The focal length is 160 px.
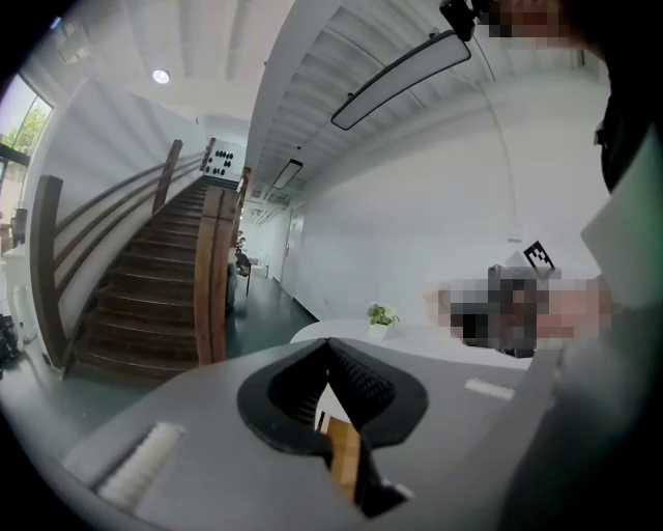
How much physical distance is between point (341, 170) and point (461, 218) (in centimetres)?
184.1

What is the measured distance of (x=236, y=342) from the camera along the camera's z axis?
1442 millimetres

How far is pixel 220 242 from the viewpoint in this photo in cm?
68.8

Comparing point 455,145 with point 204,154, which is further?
point 204,154

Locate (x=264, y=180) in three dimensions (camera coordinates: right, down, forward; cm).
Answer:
(-150.6, -196.1, 338.1)

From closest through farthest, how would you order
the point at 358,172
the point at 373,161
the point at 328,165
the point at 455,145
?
the point at 455,145
the point at 373,161
the point at 358,172
the point at 328,165

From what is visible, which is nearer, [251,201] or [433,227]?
[433,227]

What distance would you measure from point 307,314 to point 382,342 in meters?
2.17

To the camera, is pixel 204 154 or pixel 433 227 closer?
pixel 433 227

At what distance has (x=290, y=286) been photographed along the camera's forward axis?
11.154ft

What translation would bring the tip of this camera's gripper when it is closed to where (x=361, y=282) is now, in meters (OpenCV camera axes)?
(0.345, 0.160, 1.494)

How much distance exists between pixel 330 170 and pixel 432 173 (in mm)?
1823

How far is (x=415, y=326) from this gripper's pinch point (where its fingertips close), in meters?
0.82

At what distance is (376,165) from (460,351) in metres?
1.81

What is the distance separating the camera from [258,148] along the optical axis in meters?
1.95

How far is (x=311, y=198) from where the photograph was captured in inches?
117.08

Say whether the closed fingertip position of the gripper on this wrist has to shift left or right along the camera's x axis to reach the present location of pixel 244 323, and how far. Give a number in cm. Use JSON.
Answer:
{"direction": "left", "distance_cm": 111.1}

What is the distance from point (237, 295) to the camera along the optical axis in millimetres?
2845

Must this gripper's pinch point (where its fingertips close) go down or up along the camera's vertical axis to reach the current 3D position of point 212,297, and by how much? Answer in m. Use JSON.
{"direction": "down", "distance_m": 0.127}

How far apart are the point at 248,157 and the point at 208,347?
2646mm

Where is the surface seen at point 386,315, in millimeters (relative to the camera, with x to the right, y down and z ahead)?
(223, 200, 545)

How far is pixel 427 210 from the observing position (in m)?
1.06

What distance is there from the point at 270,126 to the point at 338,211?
1.49 m

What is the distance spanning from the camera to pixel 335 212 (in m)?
2.17

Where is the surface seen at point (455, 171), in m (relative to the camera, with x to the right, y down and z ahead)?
(0.937, -0.663, 0.858)

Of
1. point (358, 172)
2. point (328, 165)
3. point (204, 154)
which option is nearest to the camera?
point (358, 172)

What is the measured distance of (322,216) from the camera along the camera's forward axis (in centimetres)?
247.0
